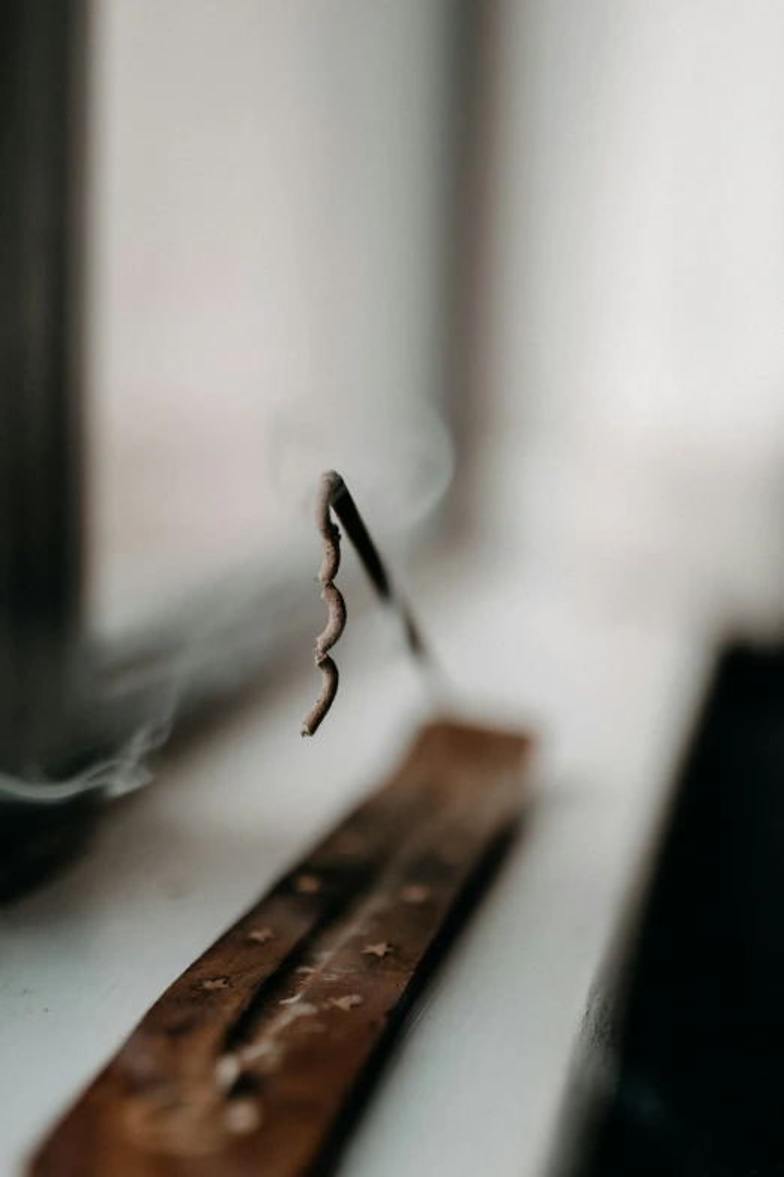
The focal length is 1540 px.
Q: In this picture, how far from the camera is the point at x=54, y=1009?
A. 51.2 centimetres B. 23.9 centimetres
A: B.
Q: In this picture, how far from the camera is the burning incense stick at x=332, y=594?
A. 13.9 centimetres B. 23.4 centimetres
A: B.
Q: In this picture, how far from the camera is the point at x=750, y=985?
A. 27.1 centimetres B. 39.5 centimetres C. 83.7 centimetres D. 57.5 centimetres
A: A.
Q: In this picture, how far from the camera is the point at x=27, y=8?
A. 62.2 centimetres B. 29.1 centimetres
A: B.
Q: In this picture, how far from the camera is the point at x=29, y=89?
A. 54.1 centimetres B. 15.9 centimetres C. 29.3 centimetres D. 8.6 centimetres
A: C.
